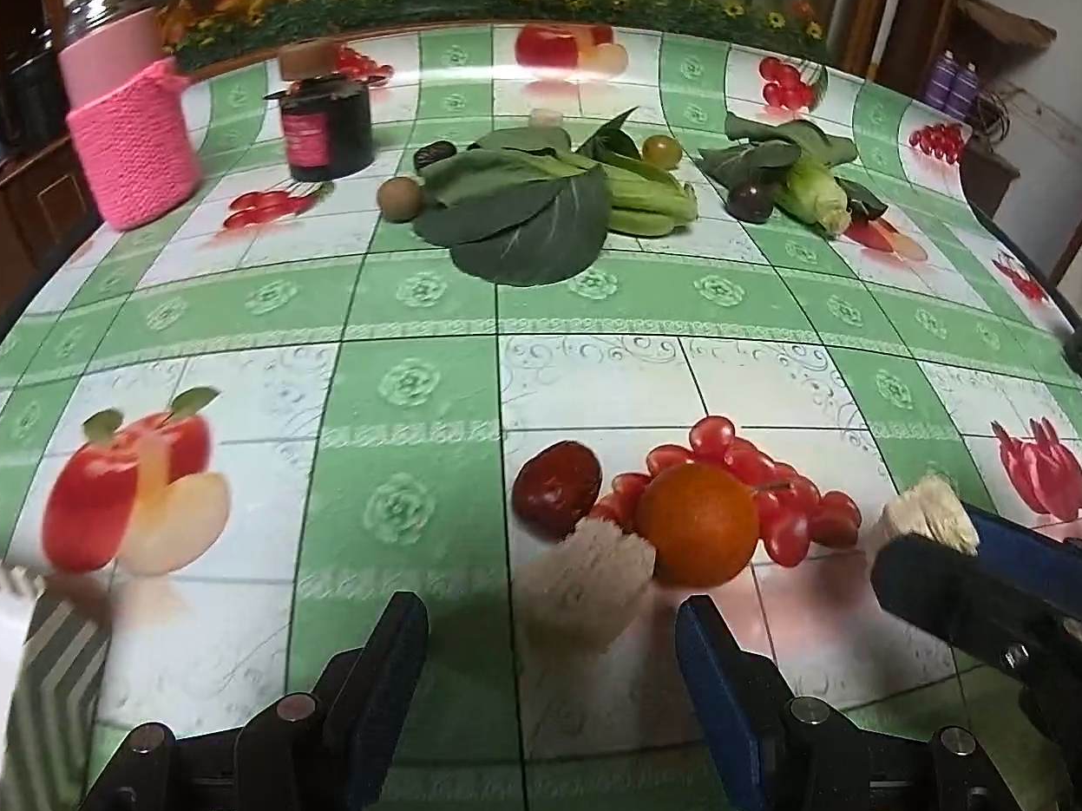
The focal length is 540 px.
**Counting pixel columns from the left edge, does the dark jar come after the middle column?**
no

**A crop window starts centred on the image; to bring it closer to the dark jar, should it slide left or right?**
left

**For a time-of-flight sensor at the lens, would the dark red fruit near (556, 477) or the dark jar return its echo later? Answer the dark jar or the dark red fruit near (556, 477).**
the dark jar

